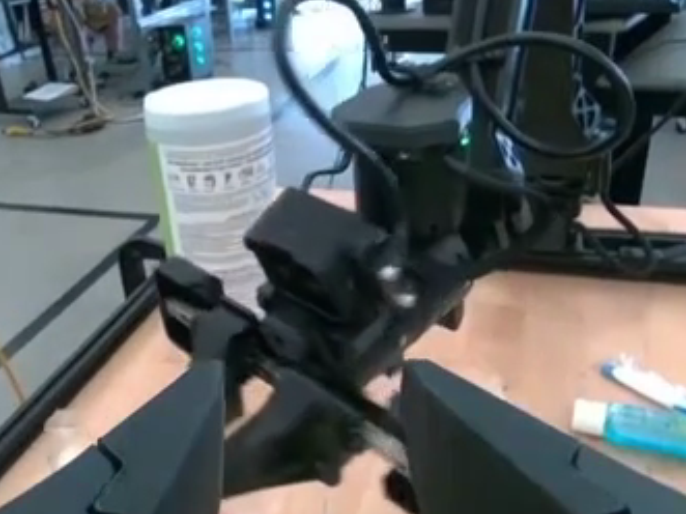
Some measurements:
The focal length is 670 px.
[request] Could you estimate how far the surface at [21, 133] is from the camera? Use a full sentence.
[reply] From the viewpoint of this photo, the surface at [21, 133] is 417.7 cm away.
[request] I'm trying to tell which is farther from the camera, the surface at [121, 457] or the surface at [380, 150]. Use a full sentence.
[reply] Between the surface at [121, 457] and the surface at [380, 150], the more distant from the lens is the surface at [380, 150].
[request] Find the distance between the surface at [293, 270] and the camera. Use a full sentence.
[reply] The distance between the camera and the surface at [293, 270] comes out to 28.0 cm.
[request] Let me know the depth of the surface at [17, 92]. Use a full sentence.
[reply] The surface at [17, 92] lies at roughly 460.0 cm from the camera.
[request] distance camera the surface at [115, 301]
Use a full sentence.
[reply] The distance between the camera and the surface at [115, 301] comes out to 230.3 cm.
[request] please estimate depth for the surface at [599, 434]
Use a full sentence.
[reply] The distance from the camera to the surface at [599, 434] is 48.5 cm.
[request] How much is the distance from the surface at [293, 270] to the surface at [17, 92]? Use a full sentence.
[reply] Going straight from the surface at [293, 270] to the surface at [17, 92] covers 505.8 cm.
